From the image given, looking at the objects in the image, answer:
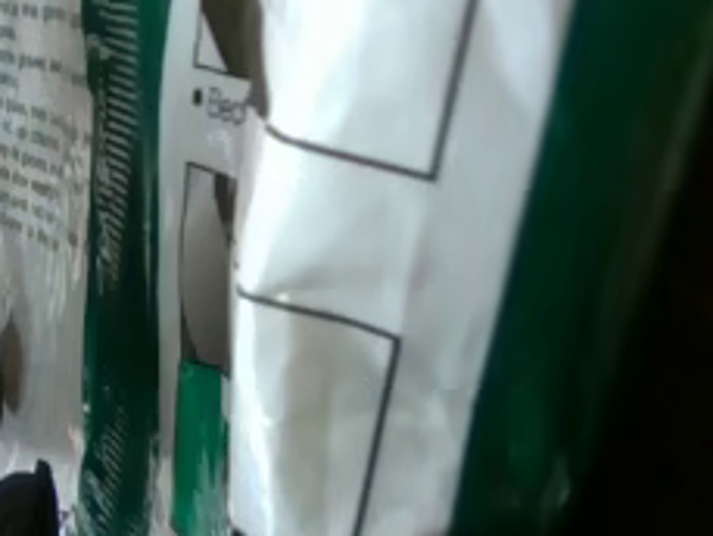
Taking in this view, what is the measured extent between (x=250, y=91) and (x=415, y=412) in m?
0.03

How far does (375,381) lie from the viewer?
2.76 inches

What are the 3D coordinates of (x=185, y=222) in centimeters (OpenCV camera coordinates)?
(-1.7, -0.4, 9.6)

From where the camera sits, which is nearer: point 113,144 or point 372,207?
point 372,207

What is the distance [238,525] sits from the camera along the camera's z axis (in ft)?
0.27

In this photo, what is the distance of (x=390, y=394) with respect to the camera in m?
0.07

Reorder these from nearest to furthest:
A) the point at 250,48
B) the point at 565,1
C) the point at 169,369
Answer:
the point at 565,1, the point at 250,48, the point at 169,369

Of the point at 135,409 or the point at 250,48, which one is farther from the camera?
the point at 135,409

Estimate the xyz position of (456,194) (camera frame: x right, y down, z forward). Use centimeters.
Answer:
(0.6, -0.5, 6.5)

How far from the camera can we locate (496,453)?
0.226ft

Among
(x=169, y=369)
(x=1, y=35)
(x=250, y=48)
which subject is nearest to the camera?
(x=250, y=48)

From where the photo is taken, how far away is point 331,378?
2.83 inches

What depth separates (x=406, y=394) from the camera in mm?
69

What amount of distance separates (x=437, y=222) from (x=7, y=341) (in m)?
0.09

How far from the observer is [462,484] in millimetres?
69

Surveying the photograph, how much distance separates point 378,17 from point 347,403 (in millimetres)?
26

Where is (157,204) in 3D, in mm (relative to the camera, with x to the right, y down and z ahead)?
(-20, -6, 101)

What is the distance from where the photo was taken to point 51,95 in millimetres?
123

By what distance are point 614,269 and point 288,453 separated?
0.03 metres

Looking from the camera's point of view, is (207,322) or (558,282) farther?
(207,322)

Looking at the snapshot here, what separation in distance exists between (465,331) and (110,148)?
0.06 meters

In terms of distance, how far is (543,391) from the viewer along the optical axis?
68 millimetres
